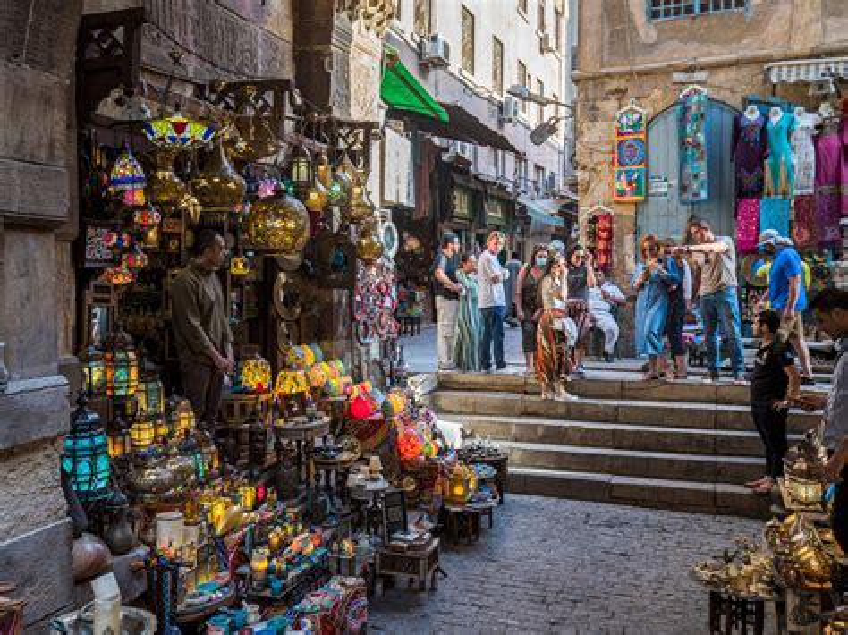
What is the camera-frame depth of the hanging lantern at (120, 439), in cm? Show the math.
Edge pixels: (117, 416), (119, 457)
Real size parallel to the image plane ≈ 25.4 cm
Size in pixels = √((119 - 117)² + (457 - 416)²) = 41 px
Focal length ≈ 750 px
Distance from the camera = focal length × real size / size in pixels = 750 × 25.4 / 41 = 464.6 cm
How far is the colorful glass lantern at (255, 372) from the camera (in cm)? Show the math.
Edge pixels: (256, 356), (256, 391)
Real size parallel to the image plane ≈ 28.5 cm
Size in pixels = 391 - 356 = 35 px
Distance from the camera = focal length × real size / size in pixels = 750 × 28.5 / 35 = 610.7 cm
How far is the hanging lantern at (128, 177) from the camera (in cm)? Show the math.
Edge pixels: (127, 147), (127, 206)
Real size parallel to the image plane ≈ 36.8 cm
Size in pixels = 206 - 147 = 59 px
Distance from the camera = focal length × real size / size in pixels = 750 × 36.8 / 59 = 467.8 cm
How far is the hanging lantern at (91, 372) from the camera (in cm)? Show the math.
Edge pixels: (93, 345), (93, 394)
Real size parallel to the image plane ≈ 30.2 cm
Size in pixels = 394 - 345 = 49 px
Distance from the camera = focal length × real size / size in pixels = 750 × 30.2 / 49 = 462.2 cm
